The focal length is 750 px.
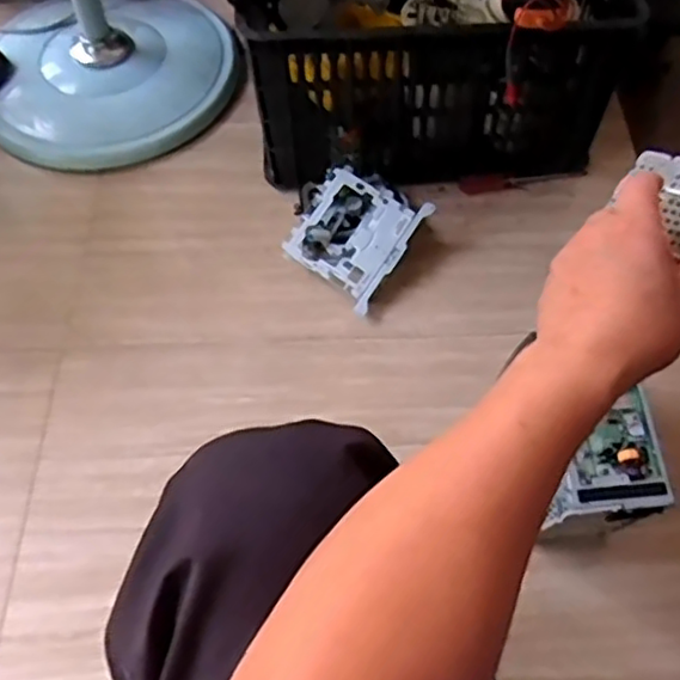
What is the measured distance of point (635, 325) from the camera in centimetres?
36.4

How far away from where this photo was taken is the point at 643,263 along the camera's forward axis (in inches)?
14.87

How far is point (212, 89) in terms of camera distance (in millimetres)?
1100

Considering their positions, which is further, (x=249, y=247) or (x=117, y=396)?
(x=249, y=247)

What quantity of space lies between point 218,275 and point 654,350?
72.7cm

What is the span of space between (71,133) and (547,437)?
0.979m

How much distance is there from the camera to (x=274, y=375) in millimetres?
946

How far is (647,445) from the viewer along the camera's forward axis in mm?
711

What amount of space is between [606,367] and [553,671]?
1.798 ft

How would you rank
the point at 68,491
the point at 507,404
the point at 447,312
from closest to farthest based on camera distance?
1. the point at 507,404
2. the point at 68,491
3. the point at 447,312

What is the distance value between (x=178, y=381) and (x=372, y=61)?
17.96 inches

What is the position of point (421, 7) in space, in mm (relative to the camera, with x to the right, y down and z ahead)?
(101, -418, 894)

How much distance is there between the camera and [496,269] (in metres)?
1.025

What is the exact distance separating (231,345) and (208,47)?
1.689ft

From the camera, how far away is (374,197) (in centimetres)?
98.5

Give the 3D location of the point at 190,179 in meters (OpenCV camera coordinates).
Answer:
(-0.217, -0.235, 1.088)

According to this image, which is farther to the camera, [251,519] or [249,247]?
[249,247]

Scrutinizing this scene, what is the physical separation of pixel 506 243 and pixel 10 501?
0.695 meters

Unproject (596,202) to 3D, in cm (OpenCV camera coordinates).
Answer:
(39.3, -20.9, 109.7)

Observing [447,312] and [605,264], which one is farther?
[447,312]

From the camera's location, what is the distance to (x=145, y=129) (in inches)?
42.93

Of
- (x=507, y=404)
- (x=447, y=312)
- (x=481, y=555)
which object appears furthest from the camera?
(x=447, y=312)

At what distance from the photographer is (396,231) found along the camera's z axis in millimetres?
972
